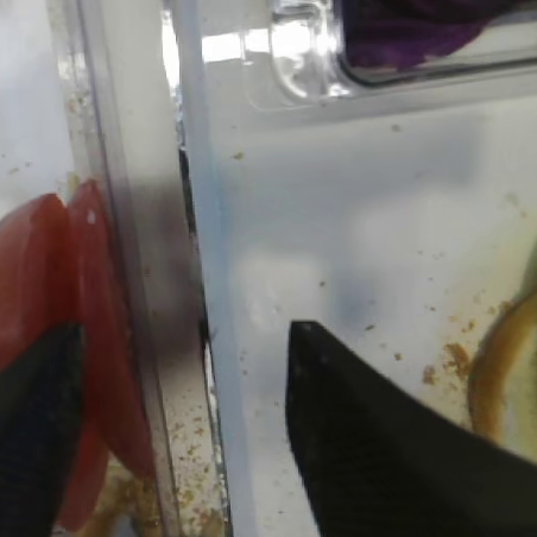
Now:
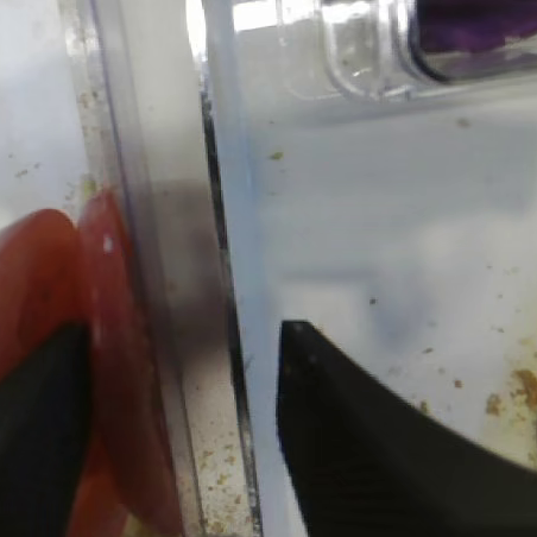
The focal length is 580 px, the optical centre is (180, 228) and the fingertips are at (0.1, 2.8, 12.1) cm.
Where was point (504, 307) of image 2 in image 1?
[434, 288]
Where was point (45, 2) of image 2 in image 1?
[38, 19]
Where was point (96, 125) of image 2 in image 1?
[82, 128]
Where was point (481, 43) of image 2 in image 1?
[404, 59]
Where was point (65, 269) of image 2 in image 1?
[62, 245]
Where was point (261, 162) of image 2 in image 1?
[226, 160]
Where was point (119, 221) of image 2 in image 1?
[103, 210]
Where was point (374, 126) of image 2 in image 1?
[319, 129]
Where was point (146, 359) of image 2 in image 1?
[125, 325]
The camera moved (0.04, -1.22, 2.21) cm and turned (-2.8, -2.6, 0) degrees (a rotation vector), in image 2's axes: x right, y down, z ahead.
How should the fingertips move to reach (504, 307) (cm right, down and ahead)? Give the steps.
Same point in image 1: (434, 288)
Lens distortion: small
With the camera's turn undone = (434, 288) rotated by (2.8, 2.6, 0) degrees = (465, 260)
Disparity in y = 260 − 307 = -47 px
Pixels from centre = 260 − 228 = 32 px
Depth = (focal length × move down − pixels from centre × move ahead) ÷ disparity = (580 × (-1.22) − 32 × 2.21) ÷ (-47) = (-707.6 − 70.72) ÷ (-47) = -778.32 ÷ (-47) = 16.6 cm
Right of the camera ≈ 9.1 cm
Down from the camera ≈ 2.2 cm
Offset = (right, down, depth) − fingertips = (9.1, 2.2, 16.6) − (0.1, 2.8, 12.1) = (9.0, -0.6, 4.5) cm
Between the fingers? no
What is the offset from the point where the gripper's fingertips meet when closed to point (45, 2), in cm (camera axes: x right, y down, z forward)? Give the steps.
Same point in image 1: (38, 19)
Lens distortion: small
With the camera's turn undone = (38, 19) rotated by (2.8, 2.6, 0) degrees = (63, -11)
Disparity in x = 63 − 45 = 18 px
Pixels from centre = 63 − 180 = -117 px
Depth = (focal length × move right − pixels from centre × move ahead) ÷ disparity = (580 × 0.04 − (-117) × 2.21) ÷ 18 = (23.2 − (-258.57)) ÷ 18 = 281.77 ÷ 18 = 15.7 cm
Right of the camera = (x − centre x) × depth ÷ focal length = (45 − 180) × 15.7 ÷ 580 = -3.7 cm
Down from the camera = (y − centre y) × depth ÷ focal length = (2 − 228) × 15.7 ÷ 580 = -6.1 cm
Offset = (right, down, depth) − fingertips = (-3.7, -6.1, 15.7) − (0.1, 2.8, 12.1) = (-3.8, -8.9, 3.6) cm
Between the fingers? no
